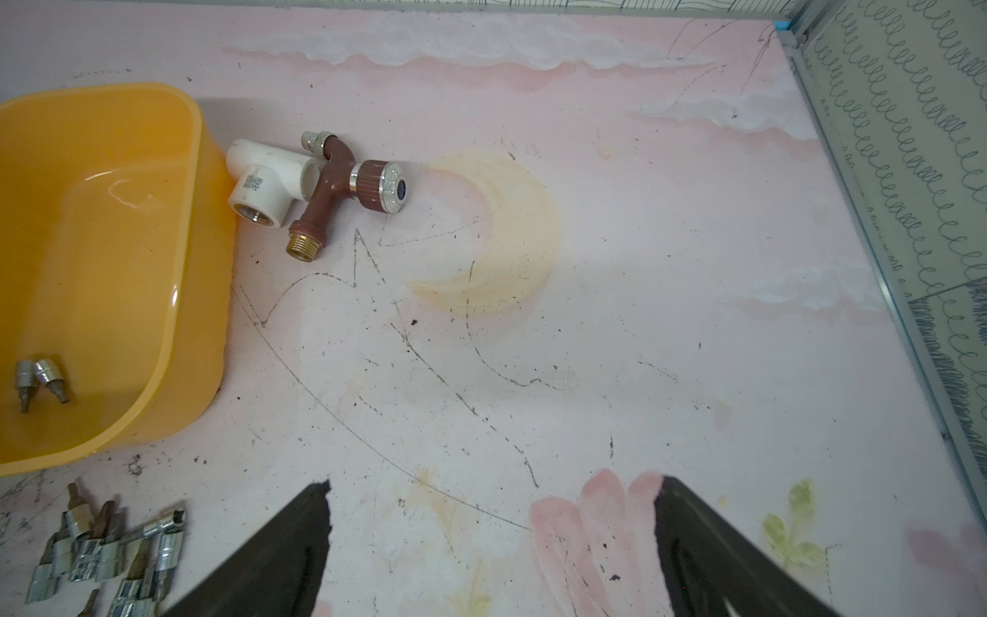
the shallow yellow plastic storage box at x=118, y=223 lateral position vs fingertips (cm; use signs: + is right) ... -30.8
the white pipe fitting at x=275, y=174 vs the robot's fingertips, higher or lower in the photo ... higher
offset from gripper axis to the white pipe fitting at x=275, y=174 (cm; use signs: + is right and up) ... (-16.9, 5.0)
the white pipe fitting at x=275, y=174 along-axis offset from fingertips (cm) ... 21.9
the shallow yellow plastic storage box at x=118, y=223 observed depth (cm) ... 28.5
